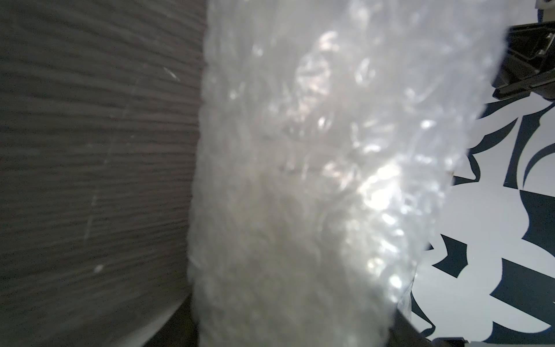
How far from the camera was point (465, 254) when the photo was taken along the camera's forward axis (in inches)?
20.73

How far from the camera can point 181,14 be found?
6.4 cm

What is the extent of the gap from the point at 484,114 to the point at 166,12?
2.436 feet

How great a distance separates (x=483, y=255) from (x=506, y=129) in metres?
0.31

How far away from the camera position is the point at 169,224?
0.255ft

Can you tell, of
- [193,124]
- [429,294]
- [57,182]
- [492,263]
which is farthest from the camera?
[429,294]

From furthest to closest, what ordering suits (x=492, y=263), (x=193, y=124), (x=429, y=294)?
(x=429, y=294)
(x=492, y=263)
(x=193, y=124)

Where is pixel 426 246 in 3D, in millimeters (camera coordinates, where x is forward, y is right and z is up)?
(589, 441, -221)

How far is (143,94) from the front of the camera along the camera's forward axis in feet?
0.20

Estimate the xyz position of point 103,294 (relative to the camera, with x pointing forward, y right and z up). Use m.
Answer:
(0.068, -0.062, -0.041)

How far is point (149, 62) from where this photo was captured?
61mm

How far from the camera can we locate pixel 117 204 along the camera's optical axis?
2.51 inches

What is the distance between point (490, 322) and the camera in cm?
48.7

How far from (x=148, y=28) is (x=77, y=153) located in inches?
1.57

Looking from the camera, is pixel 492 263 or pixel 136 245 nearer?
pixel 136 245

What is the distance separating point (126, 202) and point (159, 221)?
0.01 m

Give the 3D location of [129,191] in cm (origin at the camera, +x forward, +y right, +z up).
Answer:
(6.5, -5.1, -0.7)

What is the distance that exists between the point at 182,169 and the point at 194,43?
43mm

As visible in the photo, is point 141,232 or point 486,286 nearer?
point 141,232

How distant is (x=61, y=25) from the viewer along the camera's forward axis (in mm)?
48

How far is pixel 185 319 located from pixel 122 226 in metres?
0.04

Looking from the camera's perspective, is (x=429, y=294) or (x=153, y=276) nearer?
(x=153, y=276)

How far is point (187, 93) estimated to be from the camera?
7.0 centimetres
